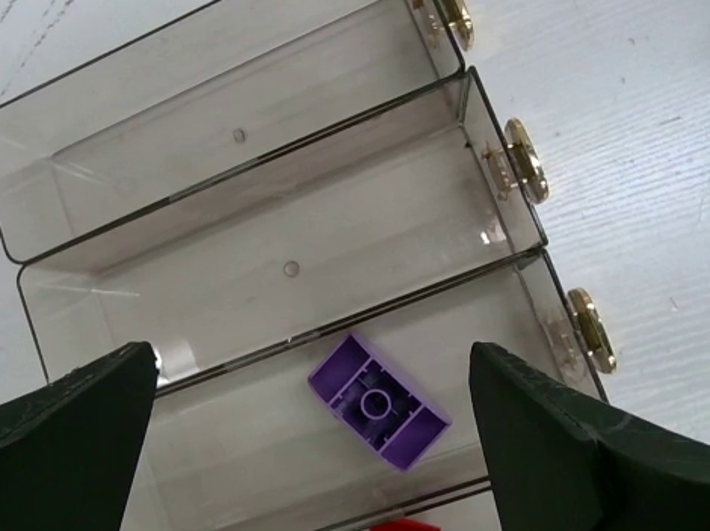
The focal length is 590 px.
- Tell me the width of the purple lego near [398, 424] in the real world. Round it.
- The purple lego near [398, 424]: about 3 cm.
